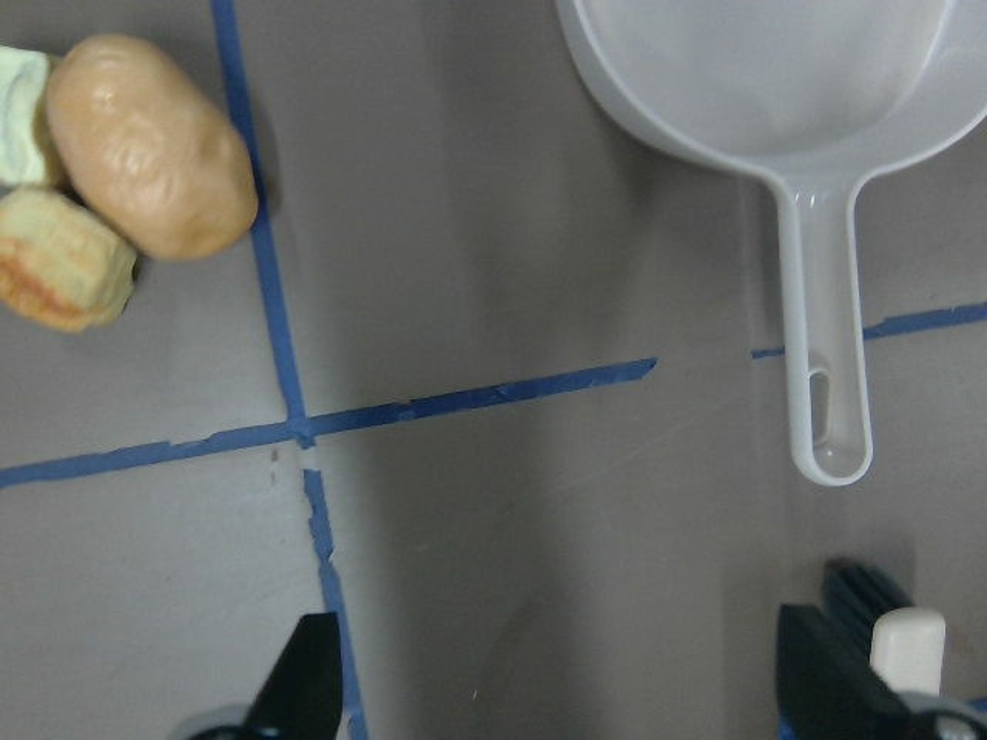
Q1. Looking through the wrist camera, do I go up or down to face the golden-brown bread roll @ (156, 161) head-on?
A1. up

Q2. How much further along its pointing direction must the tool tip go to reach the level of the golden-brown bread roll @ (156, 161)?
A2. around 5.2 inches

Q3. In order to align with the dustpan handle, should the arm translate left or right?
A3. right

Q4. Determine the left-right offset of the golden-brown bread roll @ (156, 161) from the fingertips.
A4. left by 5.7 inches

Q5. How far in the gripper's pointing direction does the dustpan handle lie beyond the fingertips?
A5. around 6.1 inches

